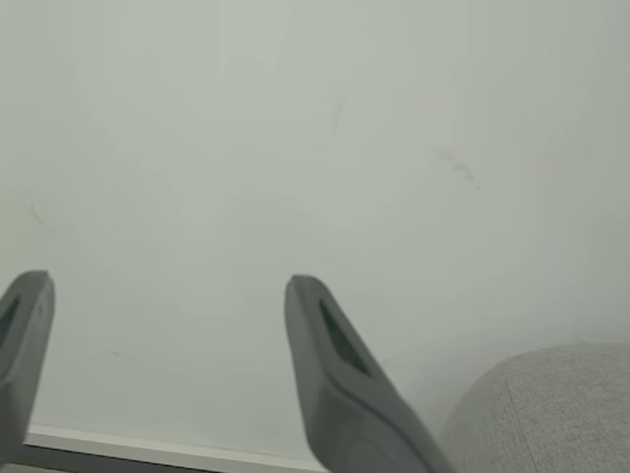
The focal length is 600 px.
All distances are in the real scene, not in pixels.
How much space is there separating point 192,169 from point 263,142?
0.244ft

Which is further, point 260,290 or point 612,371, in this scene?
point 260,290

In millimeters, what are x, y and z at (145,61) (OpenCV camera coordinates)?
(-154, -163, 526)

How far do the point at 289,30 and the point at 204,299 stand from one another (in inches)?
11.32

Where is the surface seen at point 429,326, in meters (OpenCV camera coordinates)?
(0.109, 0.088, 0.634)

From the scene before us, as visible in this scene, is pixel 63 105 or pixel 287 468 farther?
pixel 287 468

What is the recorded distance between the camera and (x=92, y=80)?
0.535 metres

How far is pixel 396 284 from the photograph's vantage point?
0.615 metres

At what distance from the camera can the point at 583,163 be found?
56.1 cm

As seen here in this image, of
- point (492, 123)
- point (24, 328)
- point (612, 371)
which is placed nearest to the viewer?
point (24, 328)

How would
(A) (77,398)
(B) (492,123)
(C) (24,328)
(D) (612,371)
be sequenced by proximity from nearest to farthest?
1. (C) (24,328)
2. (D) (612,371)
3. (B) (492,123)
4. (A) (77,398)

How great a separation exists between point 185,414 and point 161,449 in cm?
6.2

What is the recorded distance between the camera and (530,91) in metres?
0.536

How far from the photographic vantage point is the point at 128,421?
709 millimetres

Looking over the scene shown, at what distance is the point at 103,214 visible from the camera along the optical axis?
1.941 feet

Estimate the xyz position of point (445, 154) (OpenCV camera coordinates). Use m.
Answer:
(0.112, -0.073, 0.559)

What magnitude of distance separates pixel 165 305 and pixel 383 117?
299 mm

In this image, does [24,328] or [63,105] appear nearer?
[24,328]

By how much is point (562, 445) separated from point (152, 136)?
0.404 metres

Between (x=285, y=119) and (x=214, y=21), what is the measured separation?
0.357 ft

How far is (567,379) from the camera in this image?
1.465ft

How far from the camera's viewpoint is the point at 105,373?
2.223 feet

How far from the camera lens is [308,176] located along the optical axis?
57.0 cm
